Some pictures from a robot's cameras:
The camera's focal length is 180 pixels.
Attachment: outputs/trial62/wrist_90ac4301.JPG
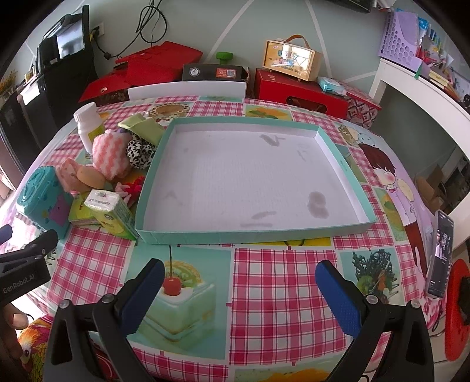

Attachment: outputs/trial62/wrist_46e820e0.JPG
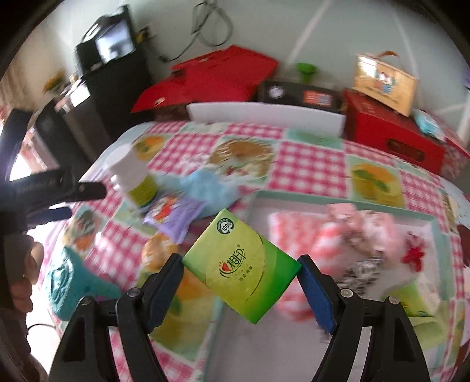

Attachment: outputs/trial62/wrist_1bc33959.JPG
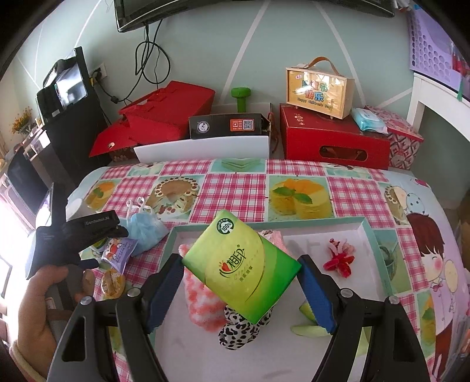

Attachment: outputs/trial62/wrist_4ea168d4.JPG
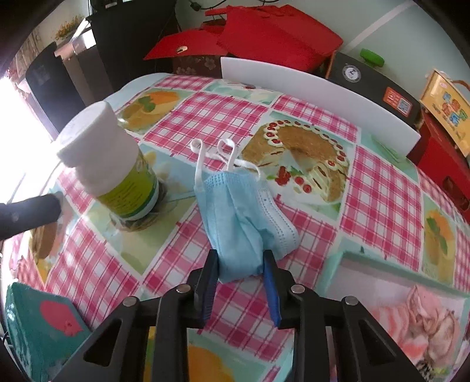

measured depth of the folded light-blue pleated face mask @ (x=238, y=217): 12.7 centimeters.
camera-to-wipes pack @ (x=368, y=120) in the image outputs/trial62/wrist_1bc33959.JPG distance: 37.4 centimeters.
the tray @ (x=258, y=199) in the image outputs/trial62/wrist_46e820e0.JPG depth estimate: 22.5 centimeters.
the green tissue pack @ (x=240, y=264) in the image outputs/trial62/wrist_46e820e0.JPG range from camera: 9.2 centimeters.
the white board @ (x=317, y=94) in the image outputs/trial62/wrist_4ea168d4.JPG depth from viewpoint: 24.0 centimeters.
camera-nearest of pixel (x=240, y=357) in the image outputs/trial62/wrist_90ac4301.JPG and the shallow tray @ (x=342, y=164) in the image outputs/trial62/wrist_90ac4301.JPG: Pixel (x=240, y=357) in the image outputs/trial62/wrist_90ac4301.JPG.
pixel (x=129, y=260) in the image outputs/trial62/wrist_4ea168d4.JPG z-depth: 13.4 centimeters.
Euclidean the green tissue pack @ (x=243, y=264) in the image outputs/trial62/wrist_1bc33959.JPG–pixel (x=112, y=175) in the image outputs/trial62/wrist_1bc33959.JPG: 52.1 centimeters.
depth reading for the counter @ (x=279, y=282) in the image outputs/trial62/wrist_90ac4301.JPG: 17.1 centimeters.
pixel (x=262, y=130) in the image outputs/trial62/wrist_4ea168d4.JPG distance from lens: 19.5 centimeters.
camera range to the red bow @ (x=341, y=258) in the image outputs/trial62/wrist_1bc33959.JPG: 19.8 centimeters.
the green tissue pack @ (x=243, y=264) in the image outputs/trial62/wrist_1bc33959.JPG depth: 8.9 centimeters.
